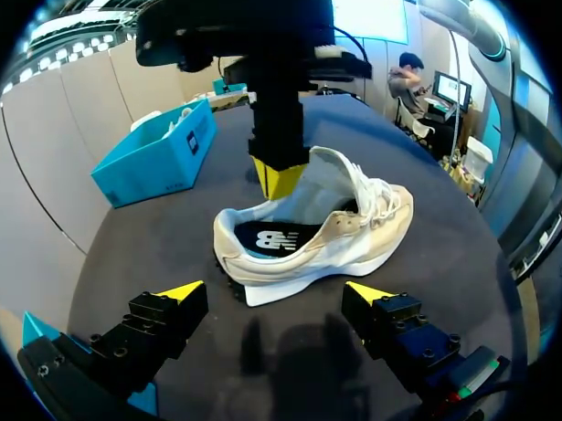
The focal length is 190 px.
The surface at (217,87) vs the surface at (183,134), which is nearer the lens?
surface at (183,134)
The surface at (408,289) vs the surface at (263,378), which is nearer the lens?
surface at (263,378)
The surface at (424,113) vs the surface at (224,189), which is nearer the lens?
surface at (224,189)
